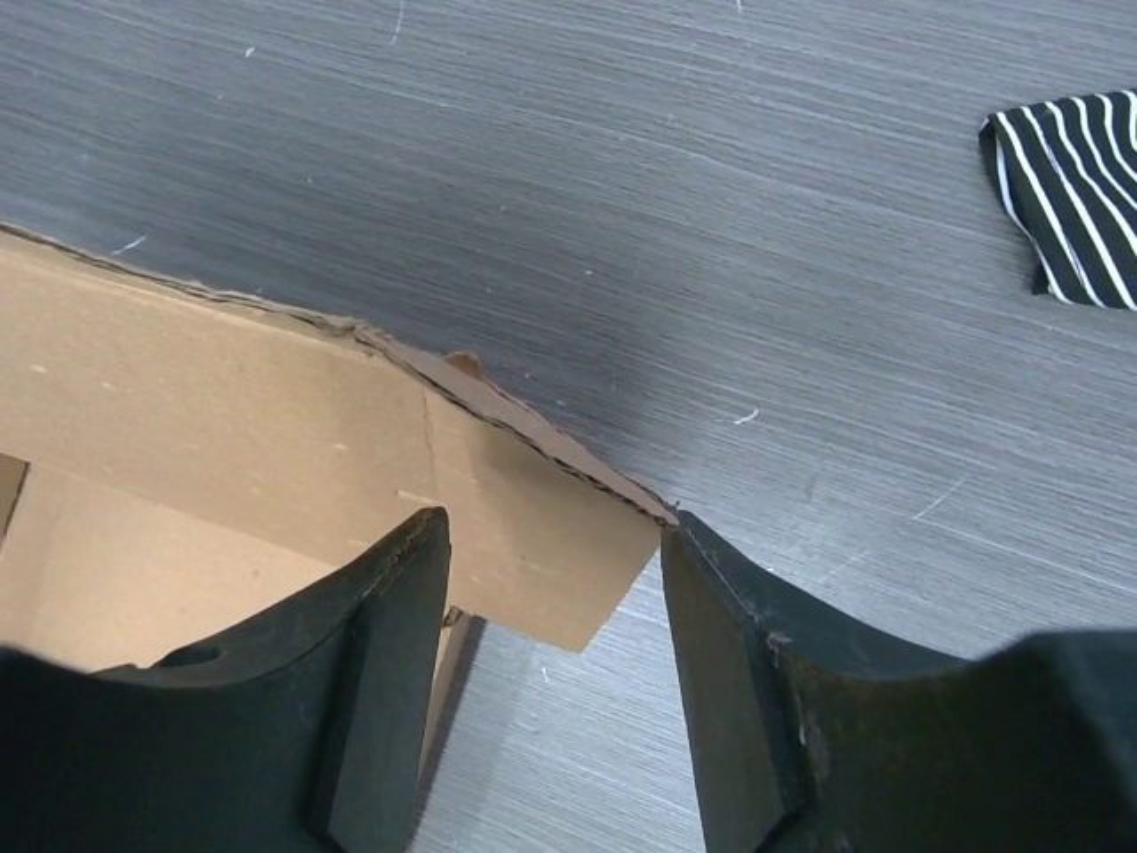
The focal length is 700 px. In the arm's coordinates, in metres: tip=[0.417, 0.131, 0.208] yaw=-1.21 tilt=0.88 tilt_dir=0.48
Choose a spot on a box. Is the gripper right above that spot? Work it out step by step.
Box: pixel (128, 537)
Going straight down, the gripper lands at: (562, 508)
Error right in the image ≈ -0.259 m
Error up in the image ≈ -0.036 m
Image right, in the arm's axes = (cos(yaw), sin(yaw)) = (cos(-1.21), sin(-1.21)) = (0.353, -0.936)
Image up, in the arm's axes = (-sin(yaw), cos(yaw)) = (0.936, 0.353)
Move = error right * image right + error up * image up = -0.259 * (0.353, -0.936) + (-0.036) * (0.936, 0.353) = (-0.125, 0.230) m
New position = tip + move = (0.417, 0.131) + (-0.125, 0.230) = (0.292, 0.361) m
Length of the move = sqrt((-0.125)^2 + 0.230^2) = 0.262 m
Lined up (within 0.02 m)? 0.262 >= 0.02, so no
